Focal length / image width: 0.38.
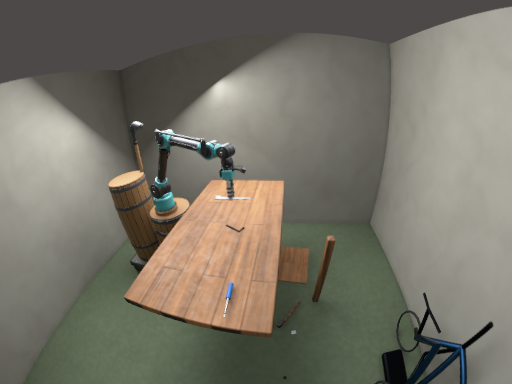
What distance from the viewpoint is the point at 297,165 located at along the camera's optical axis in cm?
215.0

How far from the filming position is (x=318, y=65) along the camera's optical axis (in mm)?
1620

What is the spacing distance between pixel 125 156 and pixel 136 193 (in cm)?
123.0

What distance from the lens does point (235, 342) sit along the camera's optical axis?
116.1 cm

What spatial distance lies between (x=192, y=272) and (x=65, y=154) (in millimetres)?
1847

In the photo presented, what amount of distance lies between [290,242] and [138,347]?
6.194ft

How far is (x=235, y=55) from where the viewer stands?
1.686 metres

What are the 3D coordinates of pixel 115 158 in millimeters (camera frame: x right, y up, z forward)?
(-1817, 433, 2063)

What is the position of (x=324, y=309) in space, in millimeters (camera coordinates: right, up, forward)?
(570, -978, 1363)

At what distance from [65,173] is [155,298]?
1.729 metres

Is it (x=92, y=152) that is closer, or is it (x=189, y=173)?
(x=92, y=152)

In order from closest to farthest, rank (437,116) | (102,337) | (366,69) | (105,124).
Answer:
(437,116) → (102,337) → (366,69) → (105,124)

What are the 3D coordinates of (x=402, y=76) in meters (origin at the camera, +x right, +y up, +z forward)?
(1.414, 1.115, 1.287)

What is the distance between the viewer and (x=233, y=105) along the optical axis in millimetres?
1945

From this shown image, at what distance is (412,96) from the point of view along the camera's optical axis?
1.211m

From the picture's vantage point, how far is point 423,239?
1157mm

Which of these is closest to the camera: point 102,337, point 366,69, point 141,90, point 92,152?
point 102,337

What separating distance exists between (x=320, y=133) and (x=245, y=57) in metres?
1.127

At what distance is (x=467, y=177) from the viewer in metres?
0.698

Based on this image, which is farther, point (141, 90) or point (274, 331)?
point (141, 90)

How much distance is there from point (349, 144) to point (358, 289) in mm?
1491

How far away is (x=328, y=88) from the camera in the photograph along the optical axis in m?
1.713

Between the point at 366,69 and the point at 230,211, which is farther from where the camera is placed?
the point at 366,69
